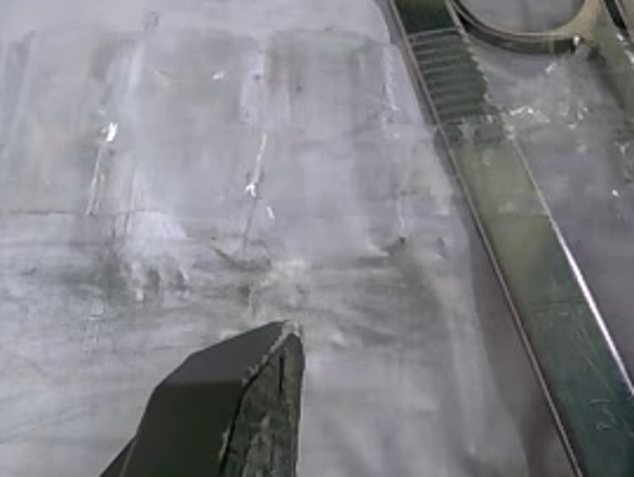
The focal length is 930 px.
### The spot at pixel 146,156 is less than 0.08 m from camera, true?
Nope.

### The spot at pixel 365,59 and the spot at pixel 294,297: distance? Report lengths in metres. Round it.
0.04 m.

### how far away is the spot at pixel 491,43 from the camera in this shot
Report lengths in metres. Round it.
0.14 m.

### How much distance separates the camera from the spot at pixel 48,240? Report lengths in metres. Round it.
0.12 m.

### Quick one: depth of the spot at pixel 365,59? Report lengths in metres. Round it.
0.13 m.

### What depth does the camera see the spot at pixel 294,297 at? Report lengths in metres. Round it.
0.11 m.

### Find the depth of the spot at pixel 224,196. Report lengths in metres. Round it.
0.12 m.

